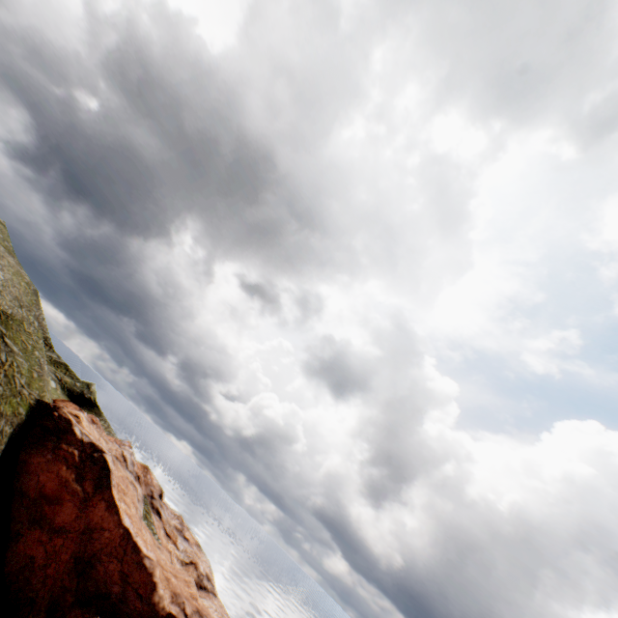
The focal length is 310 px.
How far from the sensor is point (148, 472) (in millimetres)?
47250

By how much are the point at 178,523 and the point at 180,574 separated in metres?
11.6

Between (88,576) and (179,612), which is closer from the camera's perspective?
(88,576)

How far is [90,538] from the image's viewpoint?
28.2 metres

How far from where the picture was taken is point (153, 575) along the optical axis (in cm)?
3067

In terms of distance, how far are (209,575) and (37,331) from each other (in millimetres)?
42617

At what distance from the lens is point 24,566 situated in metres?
25.0

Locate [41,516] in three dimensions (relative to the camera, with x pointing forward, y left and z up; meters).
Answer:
(27.72, 24.04, -18.58)

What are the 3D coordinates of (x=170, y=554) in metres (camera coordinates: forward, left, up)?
(41.94, 18.81, -33.35)

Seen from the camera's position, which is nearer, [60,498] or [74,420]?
[60,498]

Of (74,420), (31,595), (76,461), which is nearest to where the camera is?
(31,595)

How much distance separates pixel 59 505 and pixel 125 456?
13.5m

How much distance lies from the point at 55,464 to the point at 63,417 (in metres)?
4.87

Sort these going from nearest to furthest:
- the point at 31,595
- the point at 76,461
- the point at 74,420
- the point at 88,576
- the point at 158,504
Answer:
the point at 31,595
the point at 88,576
the point at 76,461
the point at 74,420
the point at 158,504

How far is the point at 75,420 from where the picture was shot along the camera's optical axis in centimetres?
3469

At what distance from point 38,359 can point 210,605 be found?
38537 millimetres

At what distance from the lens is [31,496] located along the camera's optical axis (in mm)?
28078

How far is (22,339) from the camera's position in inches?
1375

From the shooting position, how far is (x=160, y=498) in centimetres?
4738

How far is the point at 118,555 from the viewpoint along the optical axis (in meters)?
29.2

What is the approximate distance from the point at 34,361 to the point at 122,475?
1730cm

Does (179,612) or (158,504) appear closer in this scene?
(179,612)

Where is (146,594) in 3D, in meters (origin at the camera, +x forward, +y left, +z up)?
(29.86, 15.72, -27.57)
